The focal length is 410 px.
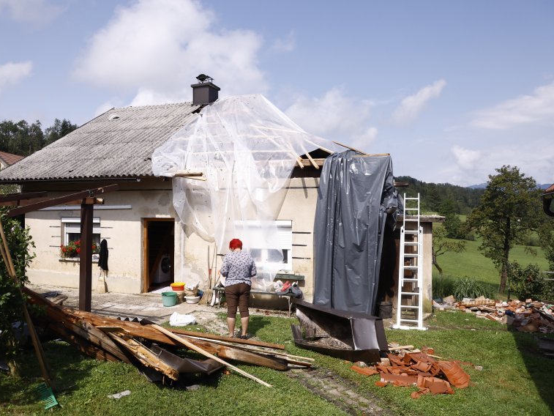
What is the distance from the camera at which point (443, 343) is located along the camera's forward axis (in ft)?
23.4

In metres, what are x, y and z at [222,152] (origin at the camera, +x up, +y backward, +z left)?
(1.25, -9.35, 1.24)

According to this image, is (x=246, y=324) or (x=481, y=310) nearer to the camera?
(x=246, y=324)

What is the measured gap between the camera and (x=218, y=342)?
5653 millimetres

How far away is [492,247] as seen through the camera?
15274 millimetres

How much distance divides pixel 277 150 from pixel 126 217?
15.5 feet

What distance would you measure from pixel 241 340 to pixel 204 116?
652 centimetres

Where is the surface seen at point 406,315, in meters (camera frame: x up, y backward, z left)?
(-2.39, -9.25, -2.89)

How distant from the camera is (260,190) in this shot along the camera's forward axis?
893cm

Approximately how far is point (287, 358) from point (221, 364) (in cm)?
92

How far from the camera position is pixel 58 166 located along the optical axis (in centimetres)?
1209

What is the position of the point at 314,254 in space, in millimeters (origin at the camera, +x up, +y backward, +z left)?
(-1031, -9188, -827)

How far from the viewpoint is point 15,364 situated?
487 cm

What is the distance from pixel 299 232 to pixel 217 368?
4867mm

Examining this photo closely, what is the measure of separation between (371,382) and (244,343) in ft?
5.62

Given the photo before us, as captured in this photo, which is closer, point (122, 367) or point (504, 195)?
point (122, 367)

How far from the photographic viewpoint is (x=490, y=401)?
4806mm

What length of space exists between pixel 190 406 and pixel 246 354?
1208 millimetres

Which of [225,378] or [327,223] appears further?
[327,223]

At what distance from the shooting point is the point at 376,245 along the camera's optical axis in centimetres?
836

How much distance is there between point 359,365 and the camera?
578cm

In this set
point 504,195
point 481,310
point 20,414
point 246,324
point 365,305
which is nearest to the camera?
point 20,414

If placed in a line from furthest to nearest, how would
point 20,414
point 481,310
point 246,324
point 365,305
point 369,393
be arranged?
point 481,310 > point 365,305 > point 246,324 > point 369,393 > point 20,414
